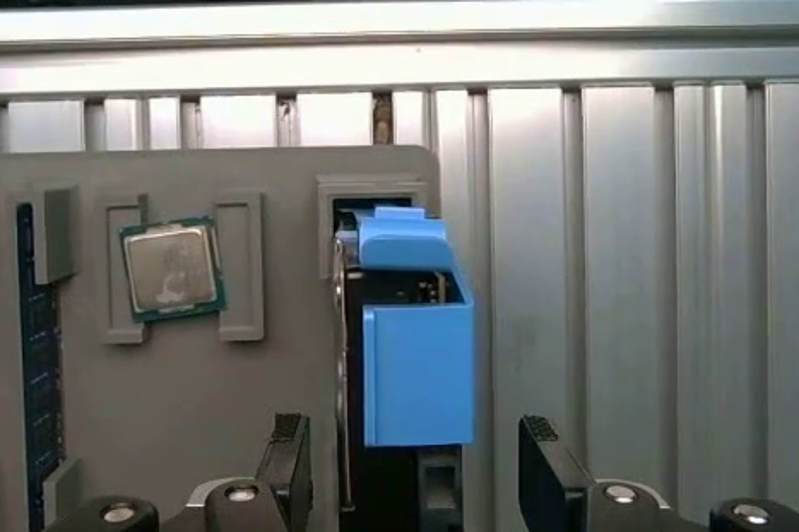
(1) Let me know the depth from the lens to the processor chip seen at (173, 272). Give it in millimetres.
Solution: 261 millimetres
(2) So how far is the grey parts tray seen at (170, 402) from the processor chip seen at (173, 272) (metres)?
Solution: 0.06 metres
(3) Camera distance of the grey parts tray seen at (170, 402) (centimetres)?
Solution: 27 centimetres
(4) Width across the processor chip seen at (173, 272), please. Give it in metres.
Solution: 0.03 metres
